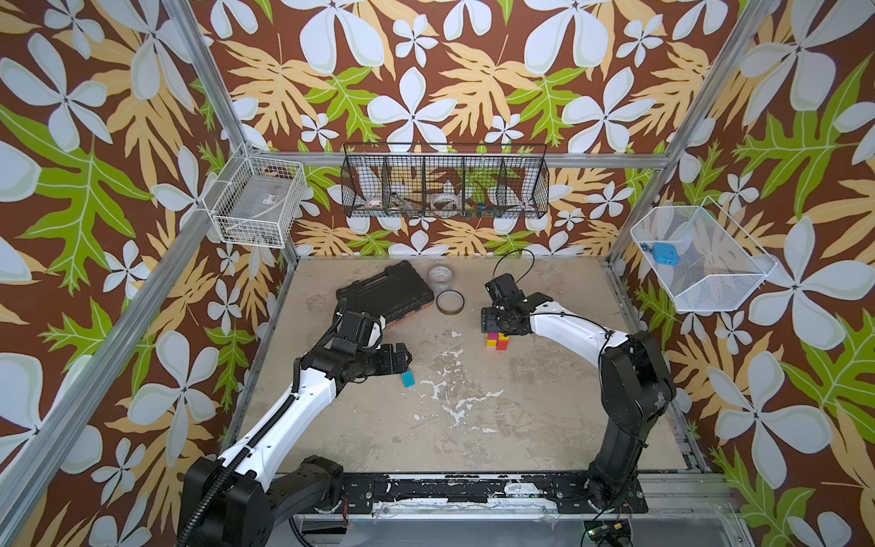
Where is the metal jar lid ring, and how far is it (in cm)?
(447, 299), 110.5 cm
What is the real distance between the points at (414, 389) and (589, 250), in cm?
83.0
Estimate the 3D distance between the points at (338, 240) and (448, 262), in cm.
40.5
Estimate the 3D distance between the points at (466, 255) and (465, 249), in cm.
2.6
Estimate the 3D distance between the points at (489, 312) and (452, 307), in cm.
23.6
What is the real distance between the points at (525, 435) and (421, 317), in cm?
44.5
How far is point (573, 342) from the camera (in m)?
0.58
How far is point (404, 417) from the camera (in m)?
0.88
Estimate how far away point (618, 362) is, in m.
0.49
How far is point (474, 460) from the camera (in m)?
0.81
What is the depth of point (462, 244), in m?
1.22
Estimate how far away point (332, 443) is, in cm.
83.0
